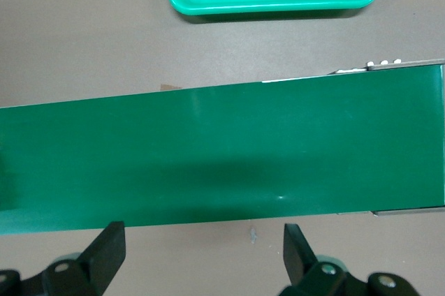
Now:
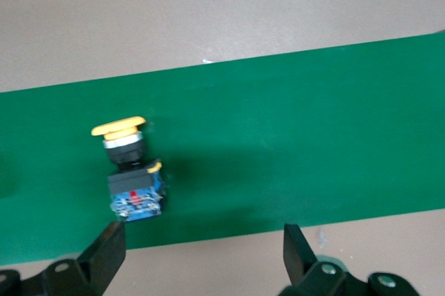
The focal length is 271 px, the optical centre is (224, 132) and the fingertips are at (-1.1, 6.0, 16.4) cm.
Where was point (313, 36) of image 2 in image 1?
[248, 69]
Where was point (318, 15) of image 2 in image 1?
[252, 52]
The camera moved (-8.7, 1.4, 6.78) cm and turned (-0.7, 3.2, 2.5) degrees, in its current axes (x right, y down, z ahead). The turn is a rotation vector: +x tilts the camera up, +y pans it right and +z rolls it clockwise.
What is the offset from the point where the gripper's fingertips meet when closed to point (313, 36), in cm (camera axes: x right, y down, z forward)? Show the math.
In image 1: (248, 69)
Lens distortion: small
With the camera's turn undone = (248, 69) rotated by (0.7, -3.2, -2.5) degrees = (230, 65)
Disparity in x = 230 - 313 = -83 px
Pixels from centre = 230 - 224 = 6 px
Depth = (focal length × move right - pixels from centre × move ahead) / disparity = (271 × (-8.7) - 6 × 6.78) / (-83) = (-2357.7 - 40.68) / (-83) = -2398.38 / (-83) = 28.9 cm
Right of the camera = (x - centre x) × depth / focal length = (313 - 224) × 28.9 / 271 = 9.5 cm
Down from the camera = (y - centre y) × depth / focal length = (36 - 132) × 28.9 / 271 = -10.2 cm
From the fingertips = (right, down, depth) - fingertips = (9.5, -10.2, 28.9) - (-1.1, 6.0, 16.4) = (10.6, -16.2, 12.5) cm
If I closed now, would that point be between the fingertips? no
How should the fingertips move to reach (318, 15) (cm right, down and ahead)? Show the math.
In image 1: (252, 52)
Lens distortion: small
With the camera's turn undone = (252, 52) rotated by (0.7, -3.2, -2.5) degrees = (233, 48)
Disparity in x = 233 - 318 = -85 px
Pixels from centre = 233 - 224 = 9 px
Depth = (focal length × move right - pixels from centre × move ahead) / disparity = (271 × (-8.7) - 9 × 6.78) / (-85) = (-2357.7 - 61.02) / (-85) = -2418.72 / (-85) = 28.5 cm
Right of the camera = (x - centre x) × depth / focal length = (318 - 224) × 28.5 / 271 = 9.9 cm
Down from the camera = (y - centre y) × depth / focal length = (15 - 132) × 28.5 / 271 = -12.3 cm
From the fingertips = (right, down, depth) - fingertips = (9.9, -12.3, 28.5) - (-1.1, 6.0, 16.4) = (11.0, -18.3, 12.1) cm
If I closed now, would that point be between the fingertips? no
